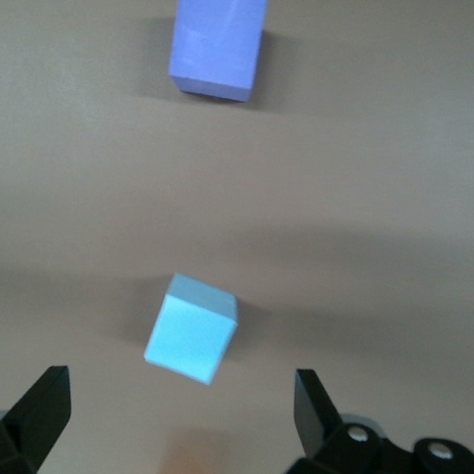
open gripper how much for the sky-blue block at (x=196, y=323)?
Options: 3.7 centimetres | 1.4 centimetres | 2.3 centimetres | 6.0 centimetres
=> 6.0 centimetres
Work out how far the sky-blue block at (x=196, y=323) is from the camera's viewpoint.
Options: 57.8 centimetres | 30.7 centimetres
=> 30.7 centimetres
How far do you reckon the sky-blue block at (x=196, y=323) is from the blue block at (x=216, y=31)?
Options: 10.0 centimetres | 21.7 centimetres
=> 21.7 centimetres
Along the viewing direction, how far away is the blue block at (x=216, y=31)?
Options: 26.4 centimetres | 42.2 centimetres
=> 26.4 centimetres
